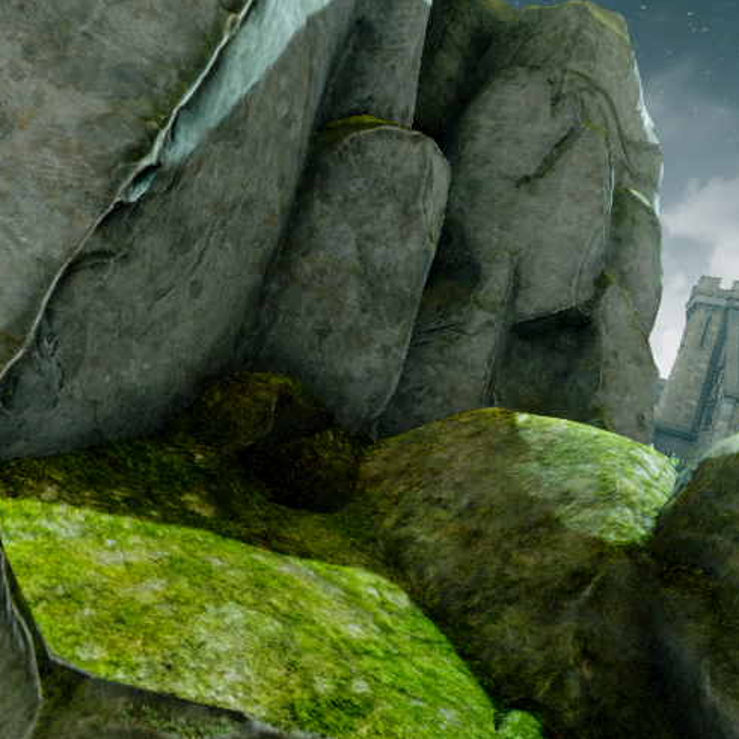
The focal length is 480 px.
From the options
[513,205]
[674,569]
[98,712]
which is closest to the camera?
[98,712]

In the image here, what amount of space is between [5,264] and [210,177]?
1.35 metres

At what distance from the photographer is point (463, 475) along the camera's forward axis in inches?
163

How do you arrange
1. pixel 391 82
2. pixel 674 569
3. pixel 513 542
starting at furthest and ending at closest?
pixel 391 82 → pixel 513 542 → pixel 674 569

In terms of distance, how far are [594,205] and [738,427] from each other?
30727mm

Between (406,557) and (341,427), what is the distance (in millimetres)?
1965

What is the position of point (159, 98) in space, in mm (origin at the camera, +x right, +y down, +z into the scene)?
(-1165, -1504, 2696)

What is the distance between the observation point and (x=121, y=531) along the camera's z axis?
245 cm

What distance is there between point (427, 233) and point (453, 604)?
13.0ft

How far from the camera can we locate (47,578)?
6.30 feet

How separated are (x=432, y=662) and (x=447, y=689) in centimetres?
19

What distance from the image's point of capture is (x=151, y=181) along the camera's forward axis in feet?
9.13

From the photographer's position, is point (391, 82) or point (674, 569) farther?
point (391, 82)

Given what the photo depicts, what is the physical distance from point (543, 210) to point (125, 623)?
282 inches

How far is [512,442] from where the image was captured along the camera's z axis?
4.31 meters

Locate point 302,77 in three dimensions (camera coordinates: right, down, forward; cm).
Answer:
(-54, -235, 390)

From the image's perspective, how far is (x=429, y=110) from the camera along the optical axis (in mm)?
8432

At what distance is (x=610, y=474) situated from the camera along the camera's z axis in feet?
11.6

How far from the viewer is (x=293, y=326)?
4975 millimetres

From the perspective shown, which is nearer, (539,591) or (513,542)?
(539,591)

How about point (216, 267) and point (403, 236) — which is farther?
point (403, 236)

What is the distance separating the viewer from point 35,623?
1.72 m

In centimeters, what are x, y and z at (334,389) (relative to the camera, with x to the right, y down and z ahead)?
(-38, 22, 527)
